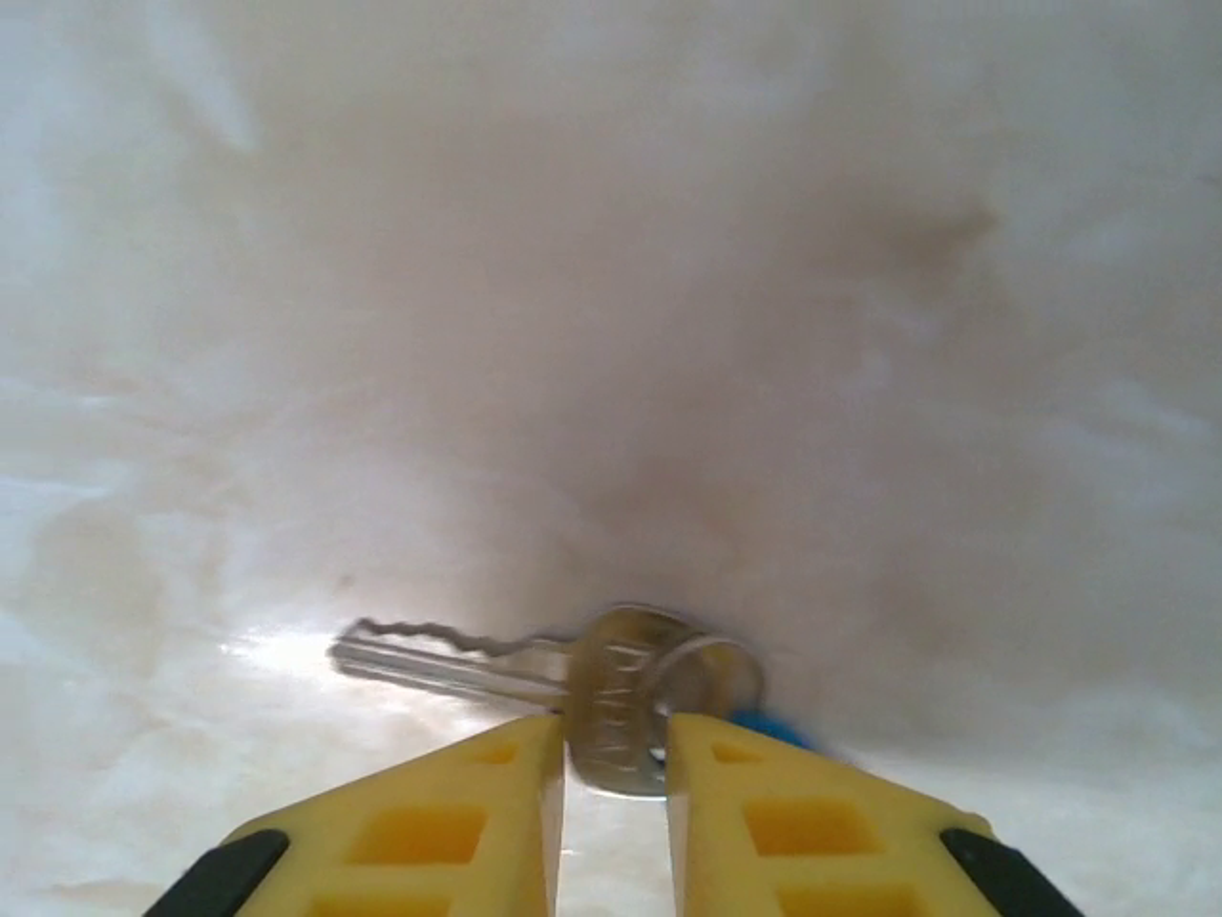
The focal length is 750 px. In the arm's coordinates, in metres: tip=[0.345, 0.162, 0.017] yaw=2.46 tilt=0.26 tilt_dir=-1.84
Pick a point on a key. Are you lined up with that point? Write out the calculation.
Key: pixel (642, 663)
Where the gripper would land: (622, 716)
Error right in the image ≈ 0.002 m
Error up in the image ≈ 0.008 m
Image right, in the arm's axes = (cos(yaw), sin(yaw)) = (cos(2.46), sin(2.46)) = (-0.777, 0.630)
Image up, in the arm's axes = (-sin(yaw), cos(yaw)) = (-0.630, -0.777)
Move = error right × image right + error up × image up = 0.002 × (-0.777, 0.630) + 0.008 × (-0.630, -0.777) = (-0.007, -0.005) m
Goal = tip + move = (0.345, 0.162) + (-0.007, -0.005) = (0.338, 0.157) m
Distance to move = √((-0.007)² + (-0.005)²) = 0.009 m
Lined up (within 0.02 m)? 0.009 < 0.02, so yes
